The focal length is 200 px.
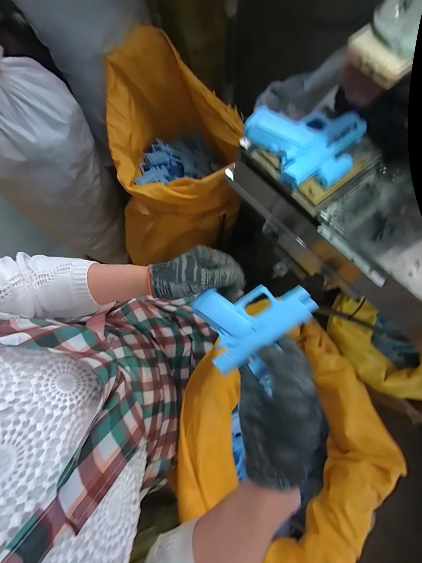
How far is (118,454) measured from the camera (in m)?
0.213

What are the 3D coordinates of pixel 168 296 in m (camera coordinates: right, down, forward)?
(-0.057, 0.020, 0.265)

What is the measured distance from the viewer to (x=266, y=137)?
24.1cm

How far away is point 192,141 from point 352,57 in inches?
29.15

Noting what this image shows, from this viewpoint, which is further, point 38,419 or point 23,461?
point 38,419

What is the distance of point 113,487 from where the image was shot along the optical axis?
0.642 feet

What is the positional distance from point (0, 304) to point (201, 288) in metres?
0.240

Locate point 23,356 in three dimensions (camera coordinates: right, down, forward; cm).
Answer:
(-18.8, 7.5, 19.8)

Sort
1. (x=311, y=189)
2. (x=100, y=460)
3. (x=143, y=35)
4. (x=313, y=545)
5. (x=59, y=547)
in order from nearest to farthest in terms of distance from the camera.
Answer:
1. (x=59, y=547)
2. (x=100, y=460)
3. (x=311, y=189)
4. (x=313, y=545)
5. (x=143, y=35)

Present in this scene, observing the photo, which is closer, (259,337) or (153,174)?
(259,337)

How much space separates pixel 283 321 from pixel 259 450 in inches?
5.13

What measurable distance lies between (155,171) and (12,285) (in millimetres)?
624

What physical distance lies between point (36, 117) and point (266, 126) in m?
0.667

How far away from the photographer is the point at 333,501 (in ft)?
1.185

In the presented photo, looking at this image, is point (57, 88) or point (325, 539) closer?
point (325, 539)

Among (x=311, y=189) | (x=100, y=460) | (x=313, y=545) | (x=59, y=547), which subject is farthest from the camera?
(x=313, y=545)

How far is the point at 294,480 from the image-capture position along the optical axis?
18.4 cm

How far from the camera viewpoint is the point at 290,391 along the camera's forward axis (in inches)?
7.23

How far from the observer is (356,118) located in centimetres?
24.7

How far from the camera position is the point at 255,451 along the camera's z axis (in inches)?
7.46

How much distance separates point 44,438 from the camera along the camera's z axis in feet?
0.557

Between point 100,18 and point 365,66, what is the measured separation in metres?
0.906

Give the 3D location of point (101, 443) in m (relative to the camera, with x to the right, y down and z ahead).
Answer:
(-0.113, 0.168, 0.204)
